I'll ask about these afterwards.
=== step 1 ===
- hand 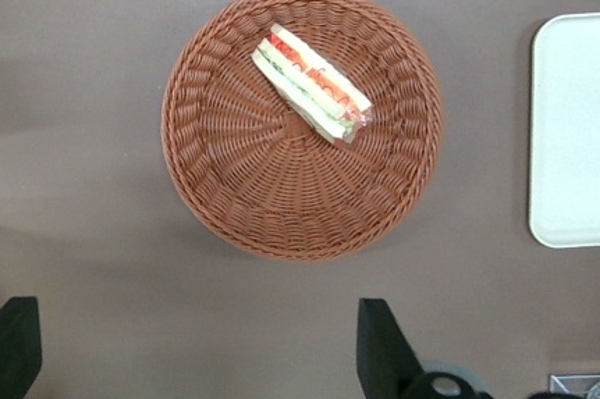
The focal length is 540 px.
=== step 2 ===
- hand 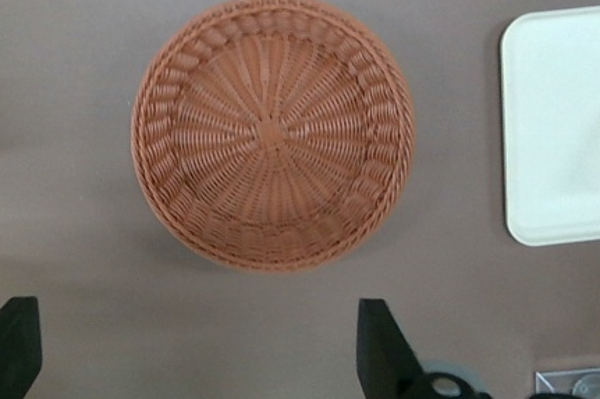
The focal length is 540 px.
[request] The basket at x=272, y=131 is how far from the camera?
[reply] about 598mm
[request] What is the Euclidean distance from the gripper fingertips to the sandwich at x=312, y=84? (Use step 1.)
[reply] about 380mm
